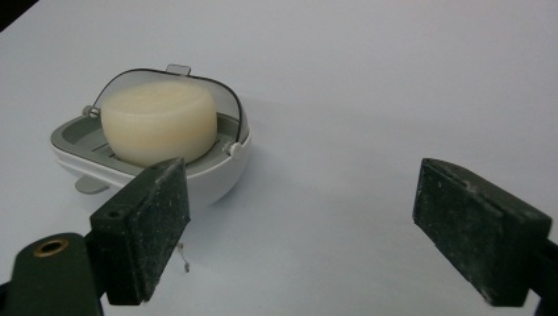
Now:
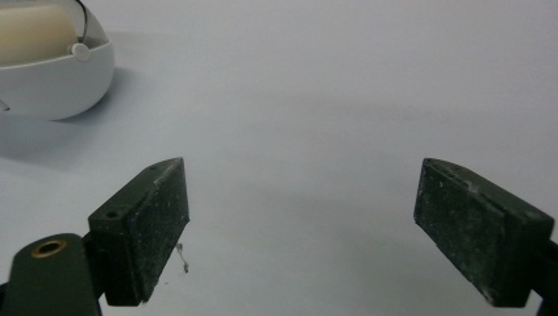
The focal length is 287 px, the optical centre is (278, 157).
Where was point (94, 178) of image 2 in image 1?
[230, 275]
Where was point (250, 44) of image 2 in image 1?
[389, 133]
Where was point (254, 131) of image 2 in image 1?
[412, 250]
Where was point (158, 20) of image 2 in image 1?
[276, 85]
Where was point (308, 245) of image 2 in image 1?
out of view
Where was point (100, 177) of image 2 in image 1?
[238, 275]
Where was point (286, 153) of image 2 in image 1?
[456, 288]
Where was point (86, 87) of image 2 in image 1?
[231, 180]
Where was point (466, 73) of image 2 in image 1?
out of view
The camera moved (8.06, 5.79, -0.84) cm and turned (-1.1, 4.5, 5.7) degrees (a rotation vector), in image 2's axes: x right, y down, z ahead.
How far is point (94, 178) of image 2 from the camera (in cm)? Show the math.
Same point in image 1: (230, 275)
Lens distortion: small
Without the rotation = (230, 275) rotated by (1.1, -4.5, -5.7) degrees = (219, 276)
Shift in x = 219 − 94 = 125 px
Pixels from centre = 219 − 278 = -59 px
Depth = (focal length × move right − pixels from centre × move ahead) / shift = (287 × 8.06 − (-59) × (-0.84)) / 125 = (2313.22 − 49.56) / 125 = 2263.66 / 125 = 18.1 cm
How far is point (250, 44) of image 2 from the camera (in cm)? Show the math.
Same point in image 1: (389, 133)
Lens distortion: small
Without the rotation = (389, 133) rotated by (1.1, -4.5, -5.7) degrees = (361, 119)
Shift in x = 361 − 250 = 111 px
Pixels from centre = 361 − 278 = 83 px
Depth = (focal length × move right − pixels from centre × move ahead) / shift = (287 × 8.06 − 83 × (-0.84)) / 111 = (2313.22 − (-69.72)) / 111 = 2382.94 / 111 = 21.5 cm
